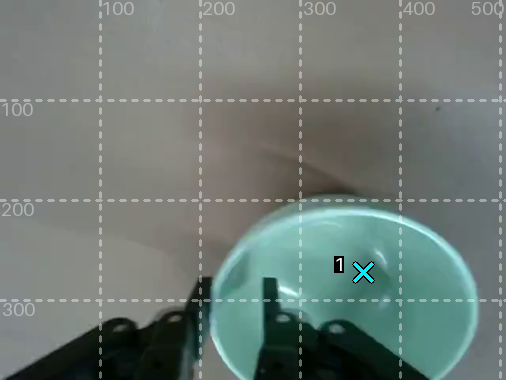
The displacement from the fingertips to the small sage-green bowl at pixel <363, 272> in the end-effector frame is 7.2cm to the right, 0.2cm up and 2.5cm forward.
